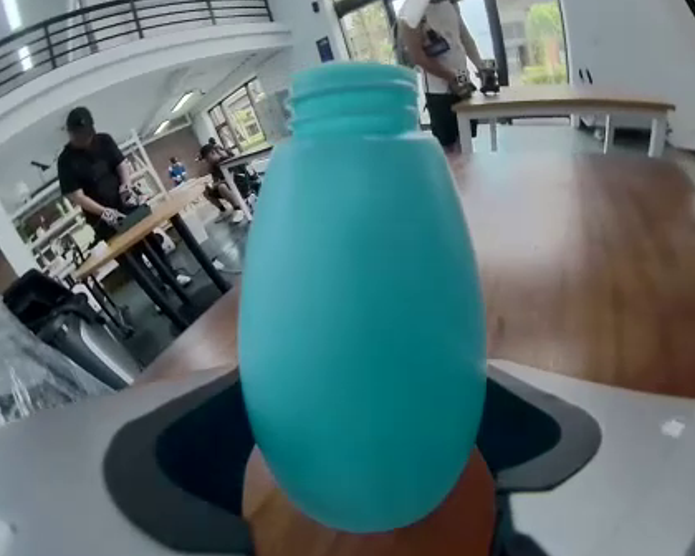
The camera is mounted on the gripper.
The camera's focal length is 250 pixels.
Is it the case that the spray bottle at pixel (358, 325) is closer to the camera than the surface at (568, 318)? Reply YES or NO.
YES
